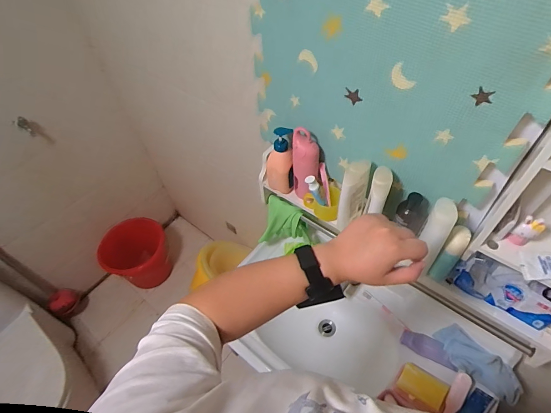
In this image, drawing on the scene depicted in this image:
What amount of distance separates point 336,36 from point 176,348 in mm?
546

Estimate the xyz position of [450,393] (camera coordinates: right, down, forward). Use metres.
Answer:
(0.462, 0.494, 0.871)

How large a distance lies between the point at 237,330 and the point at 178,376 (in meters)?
0.12

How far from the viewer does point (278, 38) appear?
2.255 ft

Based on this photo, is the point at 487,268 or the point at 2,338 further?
the point at 2,338

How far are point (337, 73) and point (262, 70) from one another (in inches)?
8.38

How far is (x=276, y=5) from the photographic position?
63.3cm

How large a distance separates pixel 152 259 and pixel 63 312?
1.687 ft

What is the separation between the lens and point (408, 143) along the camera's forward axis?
64.3cm

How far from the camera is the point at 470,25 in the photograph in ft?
1.45

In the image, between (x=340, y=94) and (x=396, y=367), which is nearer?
(x=340, y=94)

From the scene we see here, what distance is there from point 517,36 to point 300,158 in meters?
0.47

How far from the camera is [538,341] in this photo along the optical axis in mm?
685

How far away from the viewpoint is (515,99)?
469 mm

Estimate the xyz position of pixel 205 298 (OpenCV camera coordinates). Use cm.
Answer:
(-8.4, 11.1, 40.4)

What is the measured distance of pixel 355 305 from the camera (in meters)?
1.11

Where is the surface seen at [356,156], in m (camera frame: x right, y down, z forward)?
(0.185, -0.113, 0.750)

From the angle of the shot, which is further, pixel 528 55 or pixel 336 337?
pixel 336 337

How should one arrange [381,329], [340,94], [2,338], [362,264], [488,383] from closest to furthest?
[362,264], [340,94], [488,383], [381,329], [2,338]

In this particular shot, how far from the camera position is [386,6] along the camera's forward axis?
1.619 ft

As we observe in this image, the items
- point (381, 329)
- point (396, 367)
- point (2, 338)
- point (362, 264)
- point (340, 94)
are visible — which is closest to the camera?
point (362, 264)

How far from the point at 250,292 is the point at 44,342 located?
1.50 metres

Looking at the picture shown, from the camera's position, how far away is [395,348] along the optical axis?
102.4cm
